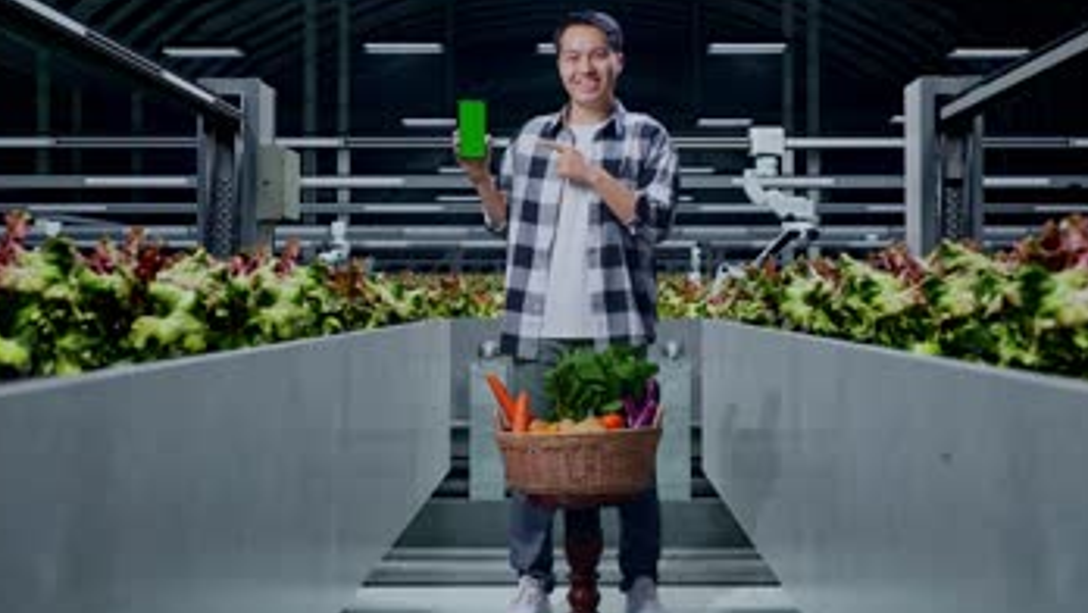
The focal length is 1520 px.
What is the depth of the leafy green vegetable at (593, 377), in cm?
340.0
